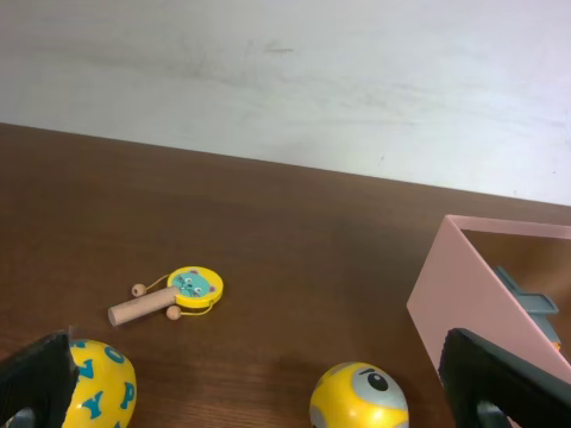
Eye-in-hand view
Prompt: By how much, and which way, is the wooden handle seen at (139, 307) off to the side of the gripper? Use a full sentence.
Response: For the fingers to line up with the wooden handle seen at (139, 307), the hand should shift 9.7 cm left.

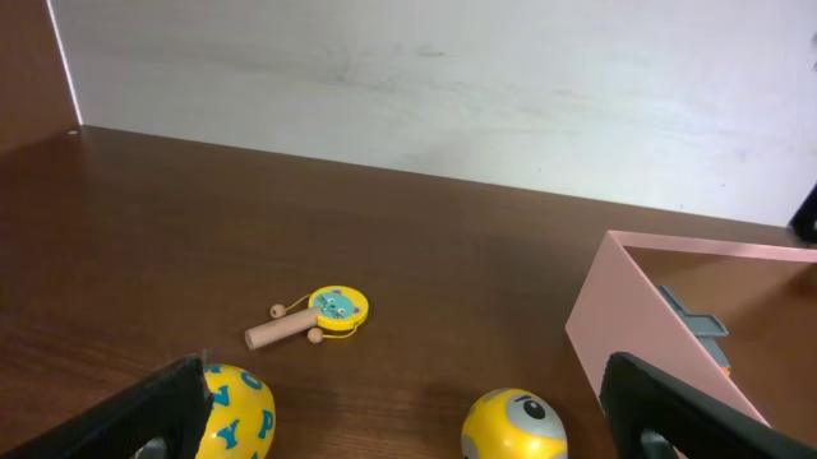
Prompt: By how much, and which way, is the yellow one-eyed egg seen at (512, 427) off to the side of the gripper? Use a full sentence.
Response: For the fingers to line up with the yellow one-eyed egg seen at (512, 427), the hand should shift 5.4 cm right.

